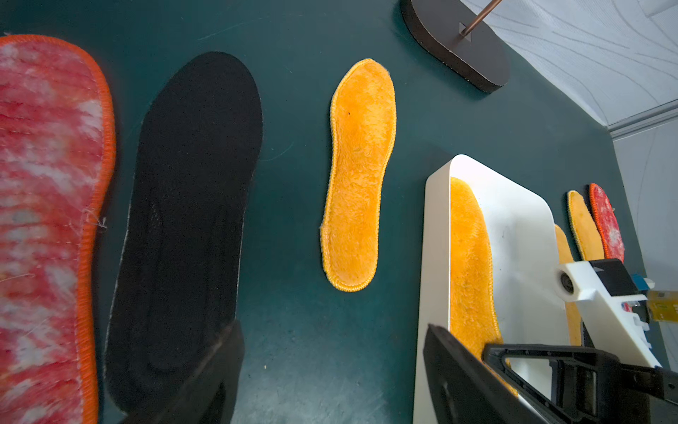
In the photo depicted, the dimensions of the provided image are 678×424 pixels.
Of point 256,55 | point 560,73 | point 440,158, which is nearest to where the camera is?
point 256,55

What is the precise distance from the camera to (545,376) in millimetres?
264

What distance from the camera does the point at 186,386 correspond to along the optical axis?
0.210 ft

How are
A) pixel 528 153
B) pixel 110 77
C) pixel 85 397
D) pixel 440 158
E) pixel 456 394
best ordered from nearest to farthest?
pixel 456 394
pixel 85 397
pixel 110 77
pixel 440 158
pixel 528 153

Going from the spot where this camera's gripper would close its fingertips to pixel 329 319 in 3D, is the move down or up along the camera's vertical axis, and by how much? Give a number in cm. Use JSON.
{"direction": "down", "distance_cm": 3.5}

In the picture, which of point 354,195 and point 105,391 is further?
point 354,195

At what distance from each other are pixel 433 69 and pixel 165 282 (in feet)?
1.233

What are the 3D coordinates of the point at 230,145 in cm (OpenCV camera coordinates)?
(-8.2, -4.4, 18.4)

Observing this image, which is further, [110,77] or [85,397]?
[110,77]

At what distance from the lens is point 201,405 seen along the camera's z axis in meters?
0.070

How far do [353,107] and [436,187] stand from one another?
119 millimetres

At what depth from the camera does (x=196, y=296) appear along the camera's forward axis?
0.152 m

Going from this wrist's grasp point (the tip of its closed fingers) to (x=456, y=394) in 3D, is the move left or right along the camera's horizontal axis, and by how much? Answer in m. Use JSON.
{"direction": "right", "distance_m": 0.038}

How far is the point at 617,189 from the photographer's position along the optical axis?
52.4cm

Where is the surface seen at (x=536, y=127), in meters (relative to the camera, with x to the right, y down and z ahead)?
(0.362, -0.133, 0.426)

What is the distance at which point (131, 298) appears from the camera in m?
0.138

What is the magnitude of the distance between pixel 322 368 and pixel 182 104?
214 mm

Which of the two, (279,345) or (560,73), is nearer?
(279,345)

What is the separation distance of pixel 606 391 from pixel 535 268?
0.152m

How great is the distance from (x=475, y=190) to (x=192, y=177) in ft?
0.986

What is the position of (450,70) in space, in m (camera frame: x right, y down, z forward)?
(0.166, -0.186, 0.346)

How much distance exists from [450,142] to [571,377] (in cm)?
24.0

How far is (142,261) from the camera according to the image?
0.145 metres

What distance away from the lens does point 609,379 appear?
0.169m

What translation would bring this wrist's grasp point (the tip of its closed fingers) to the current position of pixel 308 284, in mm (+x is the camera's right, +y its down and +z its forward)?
(-23, 8, 95)

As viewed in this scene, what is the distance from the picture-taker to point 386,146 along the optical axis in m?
0.253

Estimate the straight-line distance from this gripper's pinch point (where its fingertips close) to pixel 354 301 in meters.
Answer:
0.113
